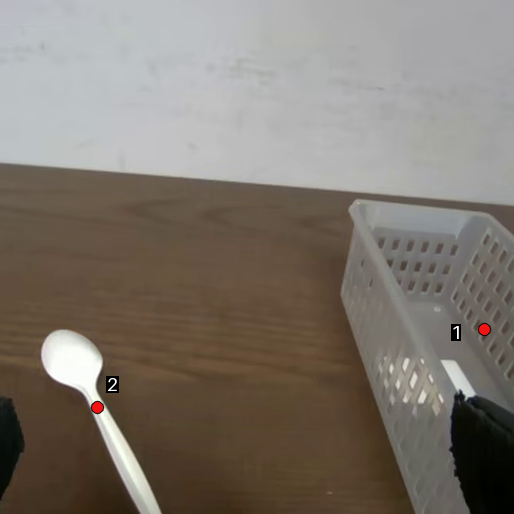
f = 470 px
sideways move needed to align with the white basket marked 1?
Just about 20.5 cm right.
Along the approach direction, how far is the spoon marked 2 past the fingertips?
It's 14.9 cm.
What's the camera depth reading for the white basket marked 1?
About 37.5 cm.
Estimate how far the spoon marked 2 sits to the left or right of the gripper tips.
Approximately 8.5 cm left.
